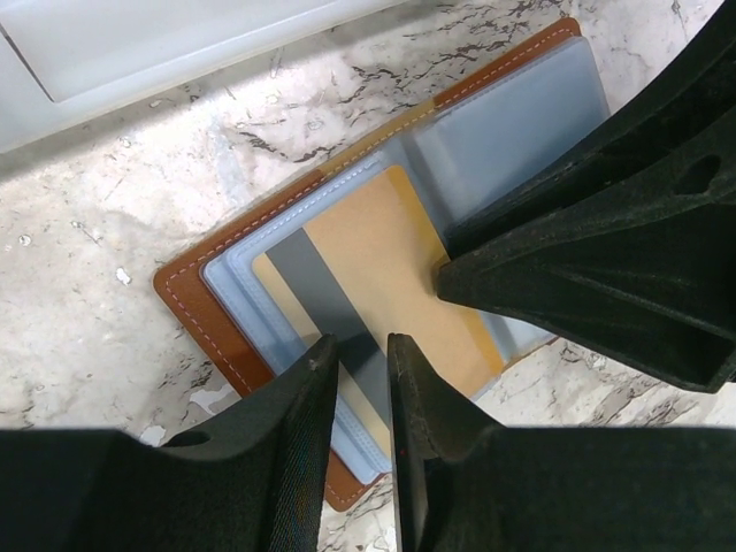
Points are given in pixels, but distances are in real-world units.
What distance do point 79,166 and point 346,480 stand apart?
124 millimetres

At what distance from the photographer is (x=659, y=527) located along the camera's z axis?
2.9 centimetres

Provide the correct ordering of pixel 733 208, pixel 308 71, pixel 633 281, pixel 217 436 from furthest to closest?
pixel 308 71 > pixel 633 281 > pixel 733 208 > pixel 217 436

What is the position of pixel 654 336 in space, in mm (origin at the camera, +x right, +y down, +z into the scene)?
(80, 17, 135)

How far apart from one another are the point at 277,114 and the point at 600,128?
90mm

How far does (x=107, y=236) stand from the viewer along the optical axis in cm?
13.5

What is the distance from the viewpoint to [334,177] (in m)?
0.148

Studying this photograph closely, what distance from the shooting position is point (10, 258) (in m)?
0.128

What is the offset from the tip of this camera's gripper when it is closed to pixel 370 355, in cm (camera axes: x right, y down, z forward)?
(0.3, 0.5, 1.1)

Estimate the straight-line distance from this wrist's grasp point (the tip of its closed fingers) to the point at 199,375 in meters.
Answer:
0.050

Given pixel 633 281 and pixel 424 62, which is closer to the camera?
pixel 633 281

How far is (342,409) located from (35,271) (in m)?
0.094

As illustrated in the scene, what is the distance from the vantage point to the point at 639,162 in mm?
123

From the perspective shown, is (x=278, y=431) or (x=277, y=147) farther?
(x=277, y=147)

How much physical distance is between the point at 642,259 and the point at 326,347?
8.3 cm

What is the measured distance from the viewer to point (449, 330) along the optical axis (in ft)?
0.556

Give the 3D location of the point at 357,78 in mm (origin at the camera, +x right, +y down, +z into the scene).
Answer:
(-3, -60, 153)

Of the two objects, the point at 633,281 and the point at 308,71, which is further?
the point at 308,71

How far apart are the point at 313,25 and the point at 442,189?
0.209 ft

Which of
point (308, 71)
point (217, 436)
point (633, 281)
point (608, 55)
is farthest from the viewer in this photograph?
point (608, 55)

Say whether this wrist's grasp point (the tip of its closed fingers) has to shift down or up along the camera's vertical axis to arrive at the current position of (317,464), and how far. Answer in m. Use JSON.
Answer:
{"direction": "down", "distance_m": 0.019}

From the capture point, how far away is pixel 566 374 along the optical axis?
21.3 centimetres

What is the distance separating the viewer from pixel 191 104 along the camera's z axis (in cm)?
13.7

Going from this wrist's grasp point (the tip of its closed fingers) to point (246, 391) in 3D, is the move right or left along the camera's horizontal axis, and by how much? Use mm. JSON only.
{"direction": "left", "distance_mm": 35}

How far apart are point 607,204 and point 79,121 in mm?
115

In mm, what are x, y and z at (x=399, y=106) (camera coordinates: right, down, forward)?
(10, -54, 160)

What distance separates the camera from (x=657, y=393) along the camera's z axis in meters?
0.241
